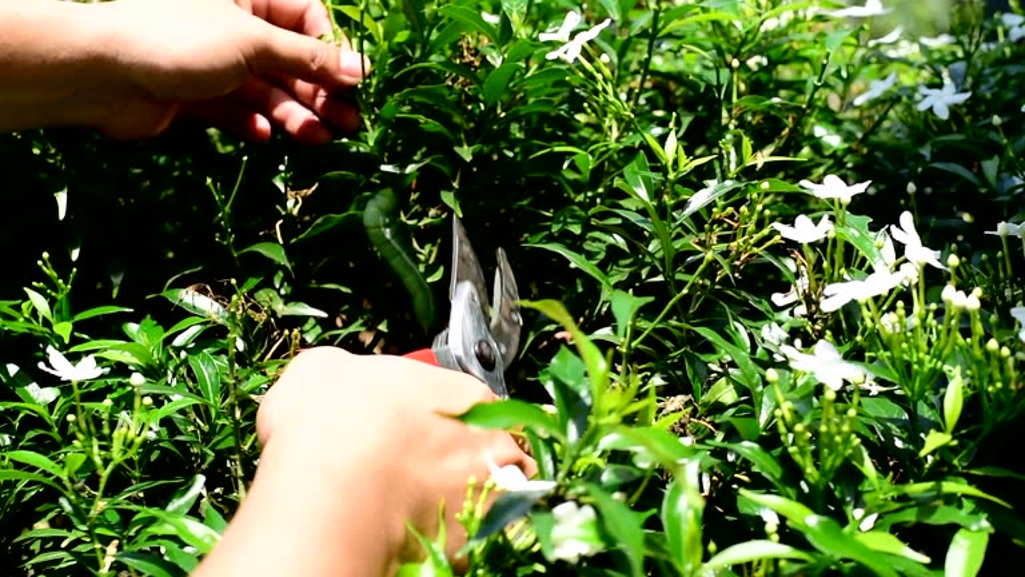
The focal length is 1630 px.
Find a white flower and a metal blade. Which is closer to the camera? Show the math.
White flower: at (825, 365), depth ≈ 76.4 cm
Metal blade: at (506, 310), depth ≈ 84.4 cm
Compare the depths: 76.4 < 84.4
Closer to the camera: white flower
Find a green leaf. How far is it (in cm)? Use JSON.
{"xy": [938, 490], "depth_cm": 71.9}
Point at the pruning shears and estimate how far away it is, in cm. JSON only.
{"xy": [477, 318], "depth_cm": 82.3}
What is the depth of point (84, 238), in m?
0.971
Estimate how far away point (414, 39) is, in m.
1.014
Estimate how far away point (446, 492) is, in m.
0.726
